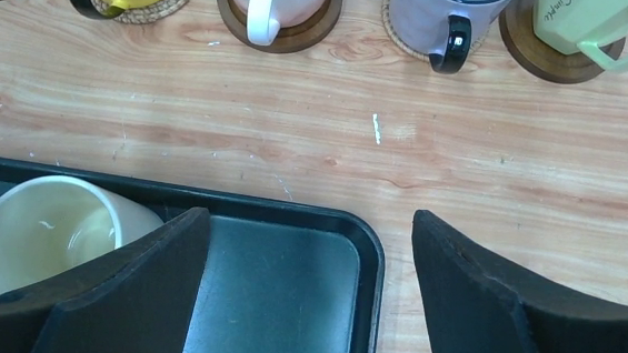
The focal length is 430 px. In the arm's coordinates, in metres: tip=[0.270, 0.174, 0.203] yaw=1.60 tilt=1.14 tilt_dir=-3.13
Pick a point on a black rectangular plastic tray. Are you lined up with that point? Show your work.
Black rectangular plastic tray: pixel (280, 348)
Where the gripper would land if lowered straight down: (308, 255)
Offset right in the image ≈ -0.019 m
Offset up in the image ≈ -0.066 m
Image right, in the arm's axes = (cos(yaw), sin(yaw)) = (cos(1.60), sin(1.60)) = (-0.029, 1.000)
Image up, in the arm's axes = (-sin(yaw), cos(yaw)) = (-1.000, -0.029)
Move = offset right * image right + offset up * image up = -0.019 * (-0.029, 1.000) + (-0.066) * (-1.000, -0.029) = (0.067, -0.017) m
New position = tip + move = (0.270, 0.174) + (0.067, -0.017) = (0.337, 0.157) m
Length of the move = sqrt(0.067^2 + (-0.017)^2) = 0.069 m
Lined up (within 0.02 m)? 0.069 >= 0.02, so no
